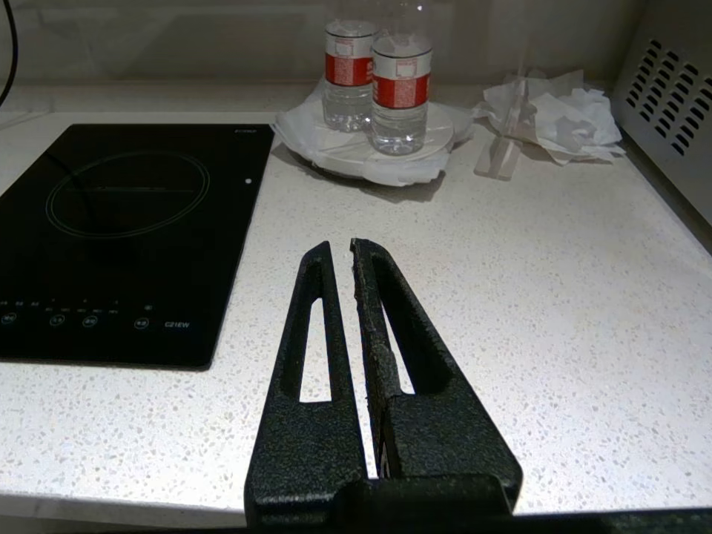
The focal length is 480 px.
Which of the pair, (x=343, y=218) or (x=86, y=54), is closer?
(x=343, y=218)

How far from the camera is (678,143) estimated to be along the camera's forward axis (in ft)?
1.761

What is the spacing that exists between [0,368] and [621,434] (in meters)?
0.468

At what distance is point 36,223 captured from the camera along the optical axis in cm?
48.6

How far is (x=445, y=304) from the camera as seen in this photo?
16.94 inches

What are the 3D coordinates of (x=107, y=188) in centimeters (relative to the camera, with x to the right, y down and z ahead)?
(-29.4, -9.2, 53.9)

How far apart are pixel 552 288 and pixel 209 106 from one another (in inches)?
20.90

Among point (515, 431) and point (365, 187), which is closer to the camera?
point (515, 431)

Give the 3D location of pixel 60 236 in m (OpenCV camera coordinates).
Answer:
(-0.308, -0.031, 0.470)

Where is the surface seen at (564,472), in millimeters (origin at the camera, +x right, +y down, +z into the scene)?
(135, 134, 323)

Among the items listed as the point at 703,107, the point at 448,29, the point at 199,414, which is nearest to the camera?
the point at 199,414

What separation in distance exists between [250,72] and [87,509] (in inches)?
23.35

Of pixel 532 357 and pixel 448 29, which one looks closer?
pixel 532 357

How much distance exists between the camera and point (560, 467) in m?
0.326

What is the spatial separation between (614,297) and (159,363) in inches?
15.48

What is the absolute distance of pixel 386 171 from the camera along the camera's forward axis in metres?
0.519

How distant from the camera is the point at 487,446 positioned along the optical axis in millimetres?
76

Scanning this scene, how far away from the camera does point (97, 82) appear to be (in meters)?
0.691

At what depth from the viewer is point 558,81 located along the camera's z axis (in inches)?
26.92

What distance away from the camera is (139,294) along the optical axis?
1.358ft

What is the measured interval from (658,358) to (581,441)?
11.2 centimetres

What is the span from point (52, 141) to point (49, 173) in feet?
0.315

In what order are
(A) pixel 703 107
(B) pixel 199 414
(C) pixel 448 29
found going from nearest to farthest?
(B) pixel 199 414
(A) pixel 703 107
(C) pixel 448 29
